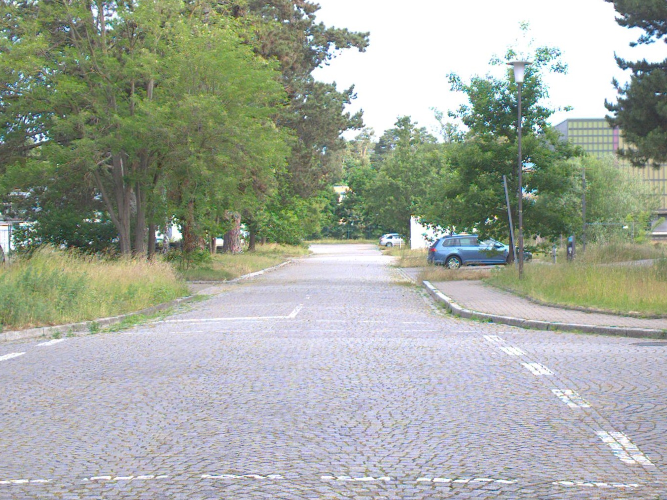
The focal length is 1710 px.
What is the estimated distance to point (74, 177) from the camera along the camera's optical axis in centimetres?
5676

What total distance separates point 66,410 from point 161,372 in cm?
364

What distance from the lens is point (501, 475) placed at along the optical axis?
10587 mm

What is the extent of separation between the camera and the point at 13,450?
1182 centimetres

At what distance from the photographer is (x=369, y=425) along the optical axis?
42.3 ft

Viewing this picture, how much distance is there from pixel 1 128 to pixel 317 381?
163 feet

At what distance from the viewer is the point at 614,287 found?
31.4 m

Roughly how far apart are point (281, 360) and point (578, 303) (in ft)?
43.1

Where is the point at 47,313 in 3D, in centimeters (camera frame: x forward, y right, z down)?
(2587, -432, 96)

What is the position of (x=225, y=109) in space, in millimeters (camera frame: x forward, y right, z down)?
(53290, -3360, -4350)

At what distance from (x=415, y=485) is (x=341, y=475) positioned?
525mm

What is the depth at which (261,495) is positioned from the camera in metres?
9.67

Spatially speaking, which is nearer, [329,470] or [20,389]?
[329,470]

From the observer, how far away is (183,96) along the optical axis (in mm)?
54088

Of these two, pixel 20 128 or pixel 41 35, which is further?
pixel 20 128

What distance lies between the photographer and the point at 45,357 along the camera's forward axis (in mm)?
20594

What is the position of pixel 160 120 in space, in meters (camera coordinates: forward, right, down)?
(56.13, -5.68, -4.25)

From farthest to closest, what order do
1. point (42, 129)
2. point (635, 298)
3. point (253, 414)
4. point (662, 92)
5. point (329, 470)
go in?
point (42, 129) → point (662, 92) → point (635, 298) → point (253, 414) → point (329, 470)

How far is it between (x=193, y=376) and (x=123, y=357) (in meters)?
3.38

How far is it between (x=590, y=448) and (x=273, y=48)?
55954 mm

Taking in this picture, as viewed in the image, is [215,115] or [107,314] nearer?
[107,314]

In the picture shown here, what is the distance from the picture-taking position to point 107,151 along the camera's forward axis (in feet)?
180

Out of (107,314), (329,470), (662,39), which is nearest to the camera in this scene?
(329,470)
